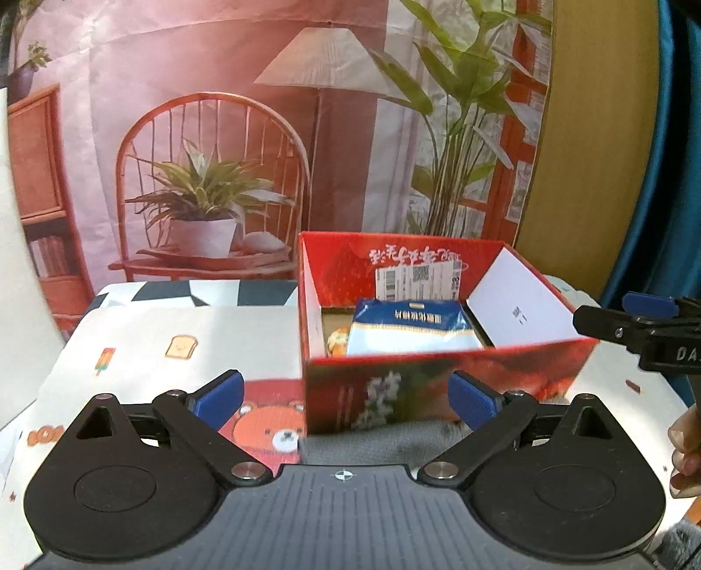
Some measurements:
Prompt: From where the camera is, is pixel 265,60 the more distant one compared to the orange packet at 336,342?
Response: yes

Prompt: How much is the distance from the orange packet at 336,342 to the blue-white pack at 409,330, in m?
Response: 0.087 meters

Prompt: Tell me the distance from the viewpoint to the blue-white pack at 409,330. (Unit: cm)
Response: 36.8 centimeters

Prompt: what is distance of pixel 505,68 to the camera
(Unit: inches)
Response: 19.7 inches

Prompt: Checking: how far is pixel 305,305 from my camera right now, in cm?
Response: 28.4 centimeters

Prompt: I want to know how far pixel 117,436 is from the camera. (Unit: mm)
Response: 62 millimeters

